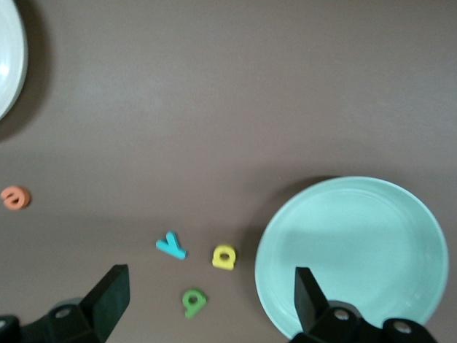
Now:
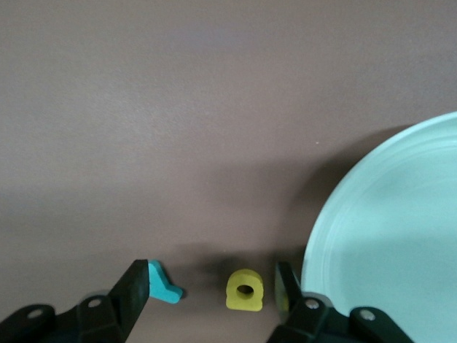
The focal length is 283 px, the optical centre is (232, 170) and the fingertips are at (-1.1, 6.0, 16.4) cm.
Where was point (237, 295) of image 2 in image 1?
[219, 259]
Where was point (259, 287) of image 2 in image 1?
[233, 256]
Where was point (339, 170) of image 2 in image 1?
[290, 193]
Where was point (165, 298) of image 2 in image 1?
[177, 255]
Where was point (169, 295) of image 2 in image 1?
[179, 254]
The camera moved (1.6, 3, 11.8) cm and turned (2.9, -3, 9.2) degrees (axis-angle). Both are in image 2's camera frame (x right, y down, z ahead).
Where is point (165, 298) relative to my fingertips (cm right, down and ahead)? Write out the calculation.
Match in image 1: (177, 255)
Lens distortion: small
Corrected for the turn = (177, 255) rotated by (-2.9, 3, -9.2) degrees = (207, 277)
Disparity in x = 207 - 165 = 42 px
Pixels from centre = 207 - 232 = -25 px
Depth = (focal length · move right - pixels from centre · move ahead) / disparity = (283 · 1.6 - (-25) · 11.8) / 42 = (452.8 - (-295)) / 42 = 747.8 / 42 = 17.8 cm
Right of the camera = (x - centre x) · depth / focal length = (165 - 232) · 17.8 / 283 = -4.2 cm
Down from the camera = (y - centre y) · depth / focal length = (298 - 170) · 17.8 / 283 = 8.1 cm
From the fingertips = (right, down, depth) - fingertips = (-4.2, 8.1, 17.8) - (-1.1, 6.0, 16.4) = (-3.1, 2.1, 1.4) cm
Between the fingers? no
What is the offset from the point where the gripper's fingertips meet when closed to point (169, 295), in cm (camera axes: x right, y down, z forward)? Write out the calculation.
Match in image 1: (179, 254)
Lens distortion: small
Corrected for the turn = (179, 254) rotated by (-2.9, 3, -9.2) degrees = (209, 275)
Disparity in x = 209 - 169 = 40 px
Pixels from centre = 209 - 232 = -23 px
Depth = (focal length · move right - pixels from centre · move ahead) / disparity = (283 · 1.6 - (-23) · 11.8) / 40 = (452.8 - (-271.4)) / 40 = 724.2 / 40 = 18.1 cm
Right of the camera = (x - centre x) · depth / focal length = (169 - 232) · 18.1 / 283 = -4.0 cm
Down from the camera = (y - centre y) · depth / focal length = (295 - 170) · 18.1 / 283 = 8.0 cm
From the fingertips = (right, down, depth) - fingertips = (-4.0, 8.0, 18.1) - (-1.1, 6.0, 16.4) = (-2.9, 2.0, 1.7) cm
Between the fingers? no
